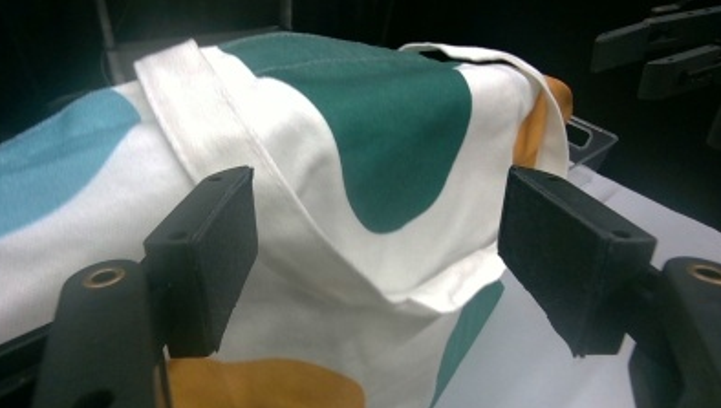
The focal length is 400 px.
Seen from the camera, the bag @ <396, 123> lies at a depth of 17.2 cm.
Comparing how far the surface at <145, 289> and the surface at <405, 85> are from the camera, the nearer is the surface at <145, 289>.
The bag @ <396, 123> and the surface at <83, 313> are 13.7 cm apart.
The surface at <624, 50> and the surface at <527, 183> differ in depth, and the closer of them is the surface at <527, 183>.
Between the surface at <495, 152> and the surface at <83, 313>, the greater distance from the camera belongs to the surface at <495, 152>.
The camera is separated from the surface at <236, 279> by 9.0 cm.
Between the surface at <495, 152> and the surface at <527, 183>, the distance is 15.0 cm.
